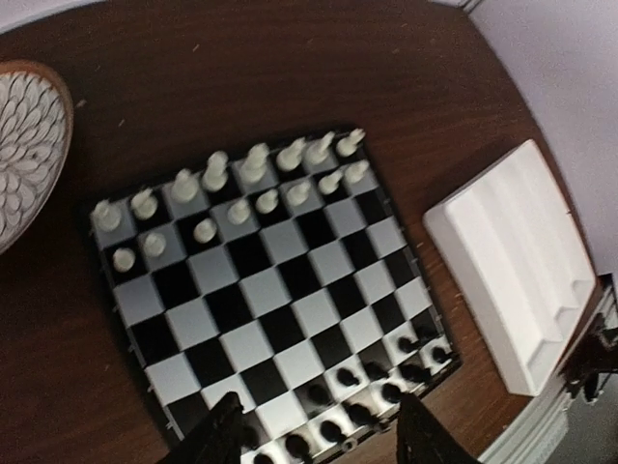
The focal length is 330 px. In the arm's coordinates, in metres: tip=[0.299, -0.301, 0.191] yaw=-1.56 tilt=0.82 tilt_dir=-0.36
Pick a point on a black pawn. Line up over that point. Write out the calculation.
Black pawn: pixel (346, 377)
Where the gripper would land: (246, 370)
Error right in the image ≈ 0.083 m
Error up in the image ≈ -0.006 m
Image right, in the arm's axes = (cos(yaw), sin(yaw)) = (cos(-1.56), sin(-1.56)) = (0.011, -1.000)
Image up, in the arm's axes = (-sin(yaw), cos(yaw)) = (1.000, 0.011)
Move = error right × image right + error up × image up = 0.083 × (0.011, -1.000) + (-0.006) × (1.000, 0.011) = (-0.005, -0.083) m
New position = tip + move = (0.299, -0.301) + (-0.005, -0.083) = (0.294, -0.384) m
Distance to move = √((-0.005)² + (-0.083)²) = 0.083 m
Lined up before the move (within 0.02 m)? 0.083 ≥ 0.02, so no
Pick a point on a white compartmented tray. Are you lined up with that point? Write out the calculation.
White compartmented tray: pixel (505, 232)
Where the gripper would land: (246, 370)
Error right in the image ≈ 0.331 m
Error up in the image ≈ 0.157 m
Image right, in the arm's axes = (cos(yaw), sin(yaw)) = (cos(-1.56), sin(-1.56)) = (0.011, -1.000)
Image up, in the arm's axes = (-sin(yaw), cos(yaw)) = (1.000, 0.011)
Move = error right × image right + error up × image up = 0.331 × (0.011, -1.000) + 0.157 × (1.000, 0.011) = (0.161, -0.329) m
New position = tip + move = (0.299, -0.301) + (0.161, -0.329) = (0.460, -0.630) m
Distance to move = √(0.161² + (-0.329)²) = 0.366 m
Lined up (within 0.02 m)? 0.366 ≥ 0.02, so no
